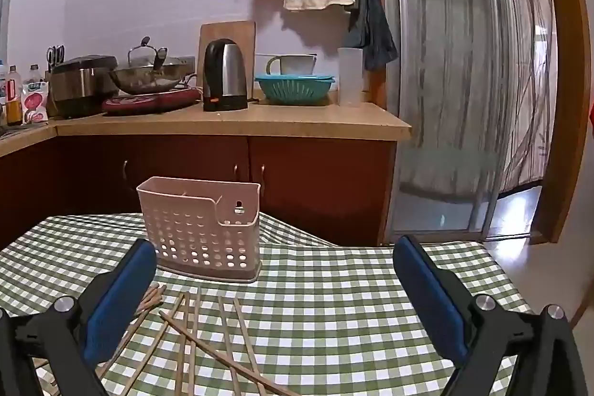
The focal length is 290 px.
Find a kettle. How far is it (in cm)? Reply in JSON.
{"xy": [224, 83], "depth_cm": 88.2}
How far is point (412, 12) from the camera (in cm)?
129.3
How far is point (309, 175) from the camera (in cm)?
76.0
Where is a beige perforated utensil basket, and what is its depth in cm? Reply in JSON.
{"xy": [200, 224], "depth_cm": 40.3}
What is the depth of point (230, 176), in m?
0.792
